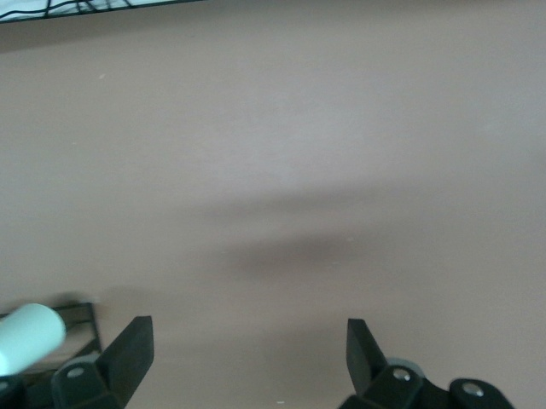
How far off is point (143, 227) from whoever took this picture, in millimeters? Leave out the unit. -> 519
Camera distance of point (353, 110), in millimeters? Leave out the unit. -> 489
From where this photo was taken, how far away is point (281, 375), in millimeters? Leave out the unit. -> 542
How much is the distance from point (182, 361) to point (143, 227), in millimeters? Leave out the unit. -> 231
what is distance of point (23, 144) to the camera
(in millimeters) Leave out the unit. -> 509
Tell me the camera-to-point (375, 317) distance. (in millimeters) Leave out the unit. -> 526
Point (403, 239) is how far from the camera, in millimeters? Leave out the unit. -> 509
